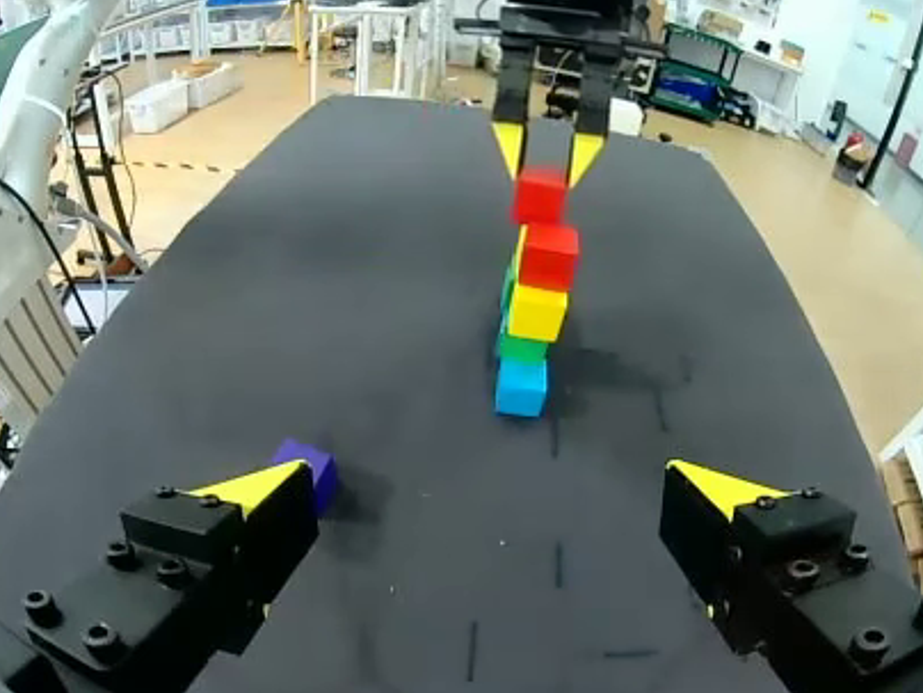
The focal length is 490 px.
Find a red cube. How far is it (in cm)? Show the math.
Location: (549, 252)
Edge pixels: (543, 286), (557, 224)
Size in pixels = √((557 − 543)² + (286 − 224)²) = 64 px
Physical size ≈ 3.9 cm
Depth = focal length × physical size ÷ size in pixels = 490 × 3.9 ÷ 64 = 29.9 cm
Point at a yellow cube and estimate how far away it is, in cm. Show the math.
Location: (540, 309)
Edge pixels: (510, 309), (564, 319)
Size in pixels = √((564 − 510)² + (319 − 309)²) = 55 px
Physical size ≈ 3.3 cm
Depth = focal length × physical size ÷ size in pixels = 490 × 3.3 ÷ 55 = 29.4 cm
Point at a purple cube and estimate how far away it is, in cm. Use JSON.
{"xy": [325, 476], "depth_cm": 24.1}
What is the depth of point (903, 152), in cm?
320.2
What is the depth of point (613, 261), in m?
0.486
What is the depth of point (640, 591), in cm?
23.6
